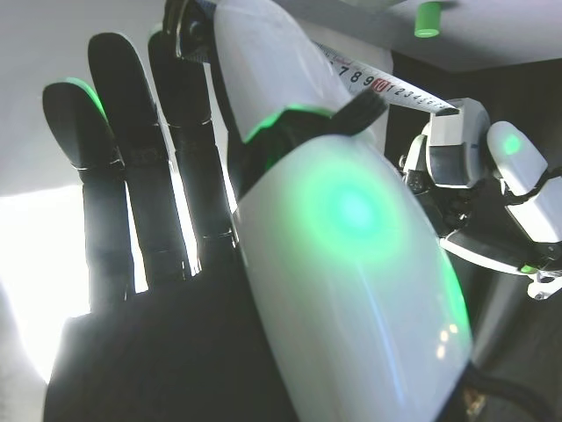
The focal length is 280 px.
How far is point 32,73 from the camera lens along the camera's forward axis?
245mm

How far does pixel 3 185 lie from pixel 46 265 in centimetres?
9.1

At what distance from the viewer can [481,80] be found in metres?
0.540

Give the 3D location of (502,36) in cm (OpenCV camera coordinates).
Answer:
(33.6, -29.0, 40.2)

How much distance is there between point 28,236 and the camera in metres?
0.276

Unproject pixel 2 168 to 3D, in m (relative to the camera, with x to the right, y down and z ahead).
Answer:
(-0.267, -0.055, 0.249)

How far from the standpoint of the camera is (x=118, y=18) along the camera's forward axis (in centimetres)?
27.1

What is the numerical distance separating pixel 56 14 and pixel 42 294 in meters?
0.285

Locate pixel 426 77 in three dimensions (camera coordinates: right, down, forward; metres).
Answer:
(0.300, -0.311, 0.572)

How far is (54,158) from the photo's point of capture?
0.889ft

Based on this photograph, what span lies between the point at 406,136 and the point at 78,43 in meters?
0.580

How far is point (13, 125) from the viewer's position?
24.6cm

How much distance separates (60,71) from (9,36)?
4.4 centimetres

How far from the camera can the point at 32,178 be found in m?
0.265

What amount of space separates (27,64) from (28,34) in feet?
0.086

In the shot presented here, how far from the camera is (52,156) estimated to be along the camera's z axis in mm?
269

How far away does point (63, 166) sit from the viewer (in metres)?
0.277
